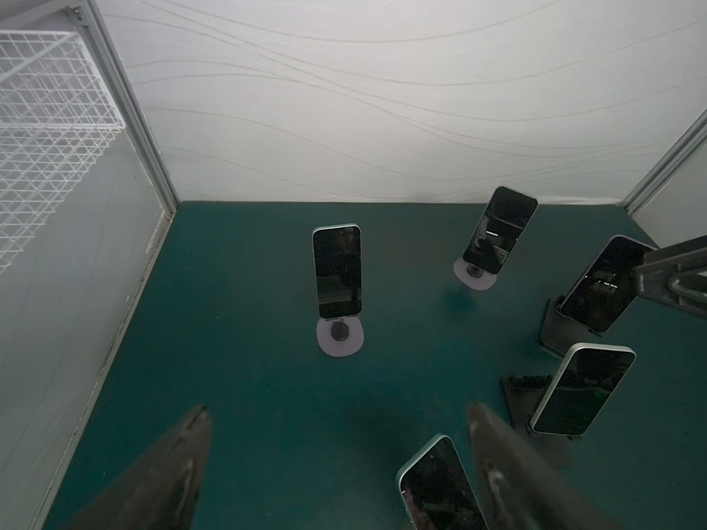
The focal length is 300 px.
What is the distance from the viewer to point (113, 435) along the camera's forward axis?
16.28 inches

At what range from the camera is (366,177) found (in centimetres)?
71.6

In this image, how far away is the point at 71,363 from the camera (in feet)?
1.452

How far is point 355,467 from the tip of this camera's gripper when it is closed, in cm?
38.6

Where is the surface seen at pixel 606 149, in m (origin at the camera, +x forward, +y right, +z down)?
(0.709, 0.577, -0.249)

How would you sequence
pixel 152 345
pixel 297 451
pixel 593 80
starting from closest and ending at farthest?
pixel 297 451 < pixel 152 345 < pixel 593 80

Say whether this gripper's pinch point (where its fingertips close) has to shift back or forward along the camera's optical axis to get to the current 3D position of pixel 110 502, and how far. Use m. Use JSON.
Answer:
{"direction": "back", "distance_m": 0.037}

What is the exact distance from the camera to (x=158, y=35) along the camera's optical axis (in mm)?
475

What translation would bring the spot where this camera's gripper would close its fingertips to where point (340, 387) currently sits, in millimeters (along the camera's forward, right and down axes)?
(383, -16, 133)

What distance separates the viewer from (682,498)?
433mm

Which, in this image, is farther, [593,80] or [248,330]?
[593,80]

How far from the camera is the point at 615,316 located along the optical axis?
1.657ft

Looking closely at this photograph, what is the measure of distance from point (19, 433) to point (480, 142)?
89.3 centimetres

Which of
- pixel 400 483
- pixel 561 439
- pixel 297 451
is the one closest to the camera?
pixel 400 483

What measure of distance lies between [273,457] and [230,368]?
14.5 centimetres

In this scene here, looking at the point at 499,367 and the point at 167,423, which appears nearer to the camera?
the point at 167,423

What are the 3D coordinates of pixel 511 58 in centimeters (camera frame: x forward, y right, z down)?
(54.9, 28.7, -35.3)

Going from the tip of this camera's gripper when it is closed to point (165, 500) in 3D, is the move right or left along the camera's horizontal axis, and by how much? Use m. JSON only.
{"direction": "left", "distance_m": 0.041}

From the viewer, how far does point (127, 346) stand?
489 millimetres

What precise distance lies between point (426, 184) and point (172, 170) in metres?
0.604

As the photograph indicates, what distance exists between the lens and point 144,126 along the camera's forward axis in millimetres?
572

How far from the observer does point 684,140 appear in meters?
0.702

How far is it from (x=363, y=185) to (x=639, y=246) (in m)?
0.506

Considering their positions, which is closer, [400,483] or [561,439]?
[400,483]

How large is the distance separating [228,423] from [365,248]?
0.399 m

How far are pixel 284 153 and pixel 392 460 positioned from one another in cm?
57.6

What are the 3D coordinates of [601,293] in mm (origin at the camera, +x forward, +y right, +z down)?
(504, 396, 41)
